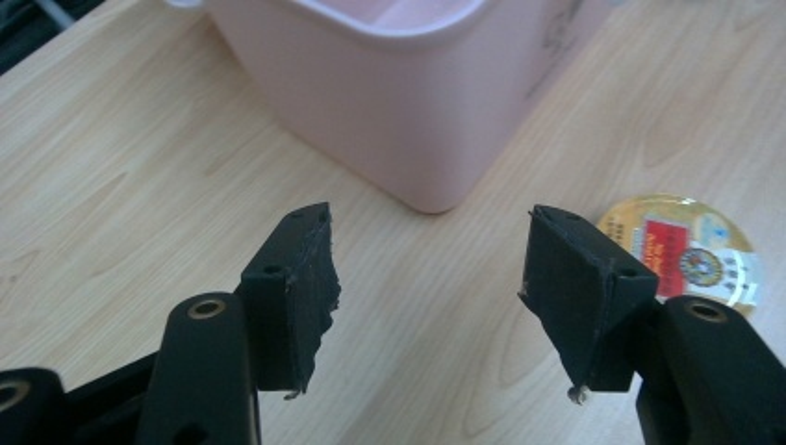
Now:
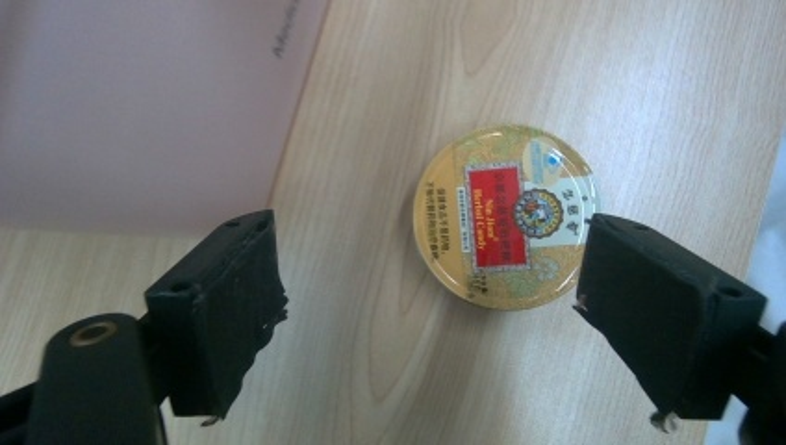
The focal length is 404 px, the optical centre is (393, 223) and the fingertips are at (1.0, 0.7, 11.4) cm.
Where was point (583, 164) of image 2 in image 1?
[747, 243]
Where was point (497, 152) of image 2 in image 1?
[673, 214]
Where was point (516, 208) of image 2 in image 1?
[681, 257]
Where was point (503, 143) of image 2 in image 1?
[679, 209]
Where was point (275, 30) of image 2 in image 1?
[532, 82]
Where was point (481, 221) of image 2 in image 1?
[649, 257]
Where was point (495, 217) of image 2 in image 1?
[662, 258]
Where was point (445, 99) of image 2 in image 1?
[624, 176]
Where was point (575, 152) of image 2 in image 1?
[742, 234]
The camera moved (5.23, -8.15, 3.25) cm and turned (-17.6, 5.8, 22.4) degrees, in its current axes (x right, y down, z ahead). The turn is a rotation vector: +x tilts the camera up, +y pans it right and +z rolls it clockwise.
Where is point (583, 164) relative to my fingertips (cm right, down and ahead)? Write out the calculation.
Match in image 1: (747, 243)
Lens distortion: small
With the camera's turn undone = (747, 243) rotated by (17.6, -5.8, -22.4) degrees = (664, -9)
Disparity in y = -9 - 164 = -173 px
Pixels from centre = -9 - 223 = -232 px
Depth = (focal length * move down - pixels from centre * move ahead) / disparity = (404 * (-8.15) - (-232) * 3.25) / (-173) = (-3292.6 - (-754)) / (-173) = -2538.6 / (-173) = 14.7 cm
Right of the camera = (x - centre x) * depth / focal length = (583 - 393) * 14.7 / 404 = 6.9 cm
Down from the camera = (y - centre y) * depth / focal length = (164 - 223) * 14.7 / 404 = -2.1 cm
From the fingertips = (right, down, depth) - fingertips = (6.9, -2.1, 14.7) - (1.0, 0.7, 11.4) = (5.9, -2.8, 3.3) cm
Is that point where the fingertips would close? no
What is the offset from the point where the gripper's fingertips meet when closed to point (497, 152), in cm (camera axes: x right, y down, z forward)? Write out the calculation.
Match in image 1: (673, 214)
Lens distortion: small
With the camera's turn undone = (673, 214) rotated by (17.6, -5.8, -22.4) degrees = (591, -12)
Disparity in y = -12 - 152 = -164 px
Pixels from centre = -12 - 223 = -235 px
Depth = (focal length * move down - pixels from centre * move ahead) / disparity = (404 * (-8.15) - (-235) * 3.25) / (-164) = (-3292.6 - (-763.75)) / (-164) = -2528.85 / (-164) = 15.4 cm
Right of the camera = (x - centre x) * depth / focal length = (497 - 393) * 15.4 / 404 = 4.0 cm
Down from the camera = (y - centre y) * depth / focal length = (152 - 223) * 15.4 / 404 = -2.7 cm
From the fingertips = (right, down, depth) - fingertips = (4.0, -2.7, 15.4) - (1.0, 0.7, 11.4) = (3.0, -3.4, 4.0) cm
Is that point where the fingertips would close? no
